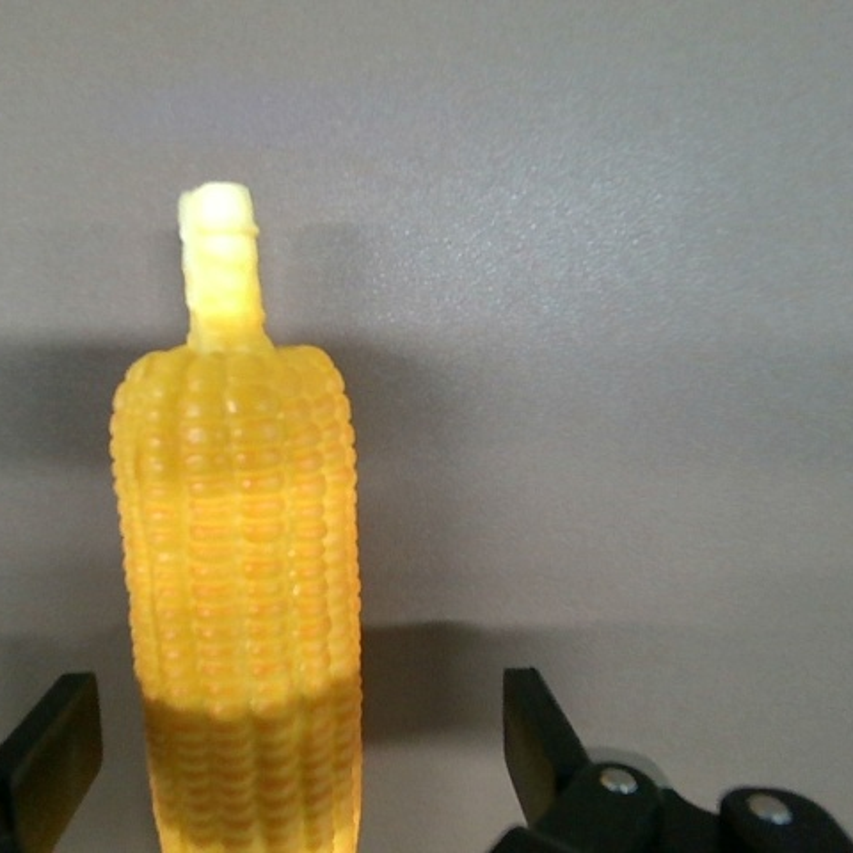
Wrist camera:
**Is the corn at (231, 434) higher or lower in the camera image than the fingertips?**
higher

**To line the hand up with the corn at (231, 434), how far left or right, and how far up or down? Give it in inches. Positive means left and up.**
(0.4, 2.5)

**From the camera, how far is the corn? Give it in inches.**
4.8

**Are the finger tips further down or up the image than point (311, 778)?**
up

